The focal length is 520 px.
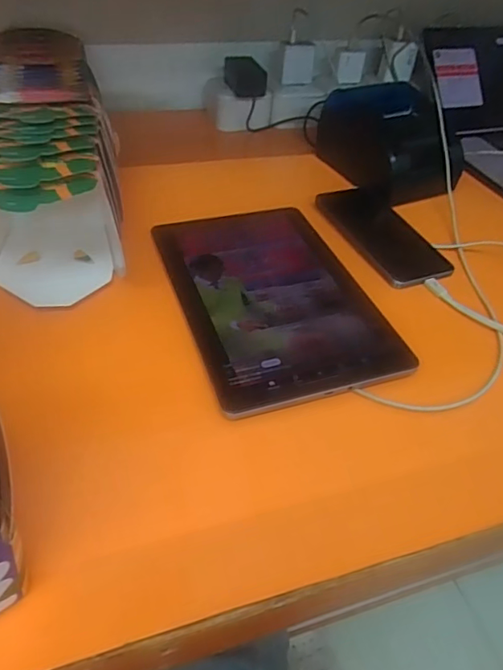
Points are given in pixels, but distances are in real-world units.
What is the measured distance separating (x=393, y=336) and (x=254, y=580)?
0.219 metres

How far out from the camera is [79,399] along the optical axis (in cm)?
37.6

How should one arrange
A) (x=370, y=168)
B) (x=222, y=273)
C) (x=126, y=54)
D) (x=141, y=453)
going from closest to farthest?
(x=141, y=453) < (x=222, y=273) < (x=370, y=168) < (x=126, y=54)

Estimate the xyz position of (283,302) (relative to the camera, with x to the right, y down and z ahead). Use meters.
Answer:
(0.028, -0.028, 0.454)

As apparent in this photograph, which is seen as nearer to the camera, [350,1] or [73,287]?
[73,287]

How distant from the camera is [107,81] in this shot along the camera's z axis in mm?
733

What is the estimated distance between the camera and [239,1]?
73.0cm

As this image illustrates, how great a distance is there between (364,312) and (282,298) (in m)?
0.072

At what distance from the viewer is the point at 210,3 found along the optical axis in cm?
72.5

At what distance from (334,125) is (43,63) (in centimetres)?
33.3

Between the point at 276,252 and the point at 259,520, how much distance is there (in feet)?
0.863

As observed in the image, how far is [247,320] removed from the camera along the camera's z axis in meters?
0.438

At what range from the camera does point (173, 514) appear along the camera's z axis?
0.331 metres

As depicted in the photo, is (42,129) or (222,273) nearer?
(42,129)

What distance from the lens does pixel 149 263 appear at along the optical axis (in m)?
0.491

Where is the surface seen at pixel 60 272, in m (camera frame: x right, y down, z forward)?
(-0.171, -0.056, 0.466)

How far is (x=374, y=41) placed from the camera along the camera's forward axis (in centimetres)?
71.4

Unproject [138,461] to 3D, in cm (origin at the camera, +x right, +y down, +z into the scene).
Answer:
(-7.6, 8.5, 34.9)

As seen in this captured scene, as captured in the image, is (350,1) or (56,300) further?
(350,1)

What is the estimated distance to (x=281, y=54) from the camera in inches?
27.54

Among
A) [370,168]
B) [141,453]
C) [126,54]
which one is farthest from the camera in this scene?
[126,54]

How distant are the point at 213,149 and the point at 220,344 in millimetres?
468

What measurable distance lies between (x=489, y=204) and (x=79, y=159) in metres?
0.471
